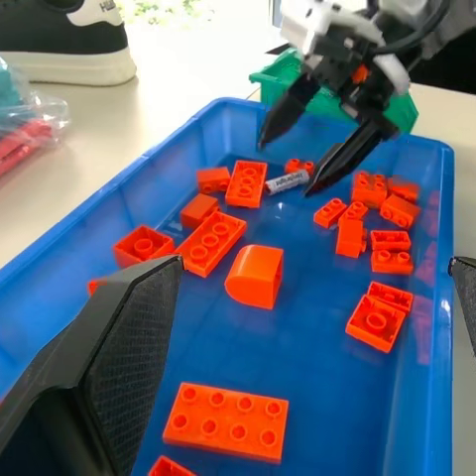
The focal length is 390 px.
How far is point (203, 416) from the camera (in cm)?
19.6
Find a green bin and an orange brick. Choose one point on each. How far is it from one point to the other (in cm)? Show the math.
Green bin: at (272, 88), depth ~ 38.8 cm
Orange brick: at (212, 418), depth ~ 19.2 cm
Difference in the image plane ~ 24.4 cm
Depth difference = 38.8 - 19.2 = 19.6 cm
Straight-line distance = sqrt(difference in the image plane**2 + depth difference**2) = sqrt(24.4**2 + 19.6**2) = 31.3 cm
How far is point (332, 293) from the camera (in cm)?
27.6
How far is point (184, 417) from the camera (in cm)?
19.3
